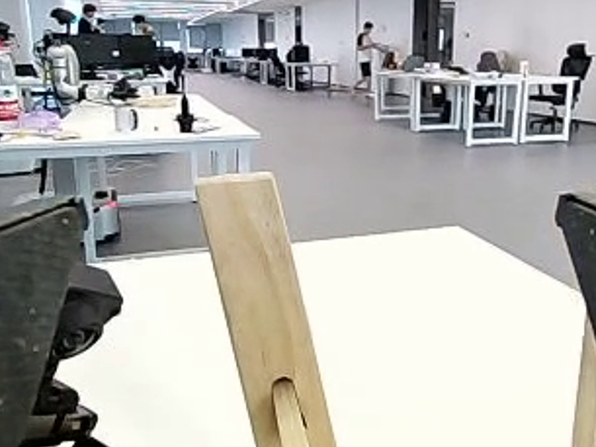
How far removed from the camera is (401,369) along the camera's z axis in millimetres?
564

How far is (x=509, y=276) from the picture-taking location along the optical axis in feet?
2.526

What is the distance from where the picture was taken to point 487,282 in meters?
0.752

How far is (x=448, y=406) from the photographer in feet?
1.669

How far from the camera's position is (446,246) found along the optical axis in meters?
0.885

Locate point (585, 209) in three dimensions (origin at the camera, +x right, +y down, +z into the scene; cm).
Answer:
(4.5, -0.2, 9.3)

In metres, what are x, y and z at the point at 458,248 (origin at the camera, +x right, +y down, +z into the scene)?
(0.237, 0.036, 0.873)

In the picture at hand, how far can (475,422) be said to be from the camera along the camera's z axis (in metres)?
0.487

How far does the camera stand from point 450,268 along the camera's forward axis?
2.621 ft

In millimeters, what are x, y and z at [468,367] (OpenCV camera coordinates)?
(159, 134, 564)

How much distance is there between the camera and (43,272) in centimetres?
8.9

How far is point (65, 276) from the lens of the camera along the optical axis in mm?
95
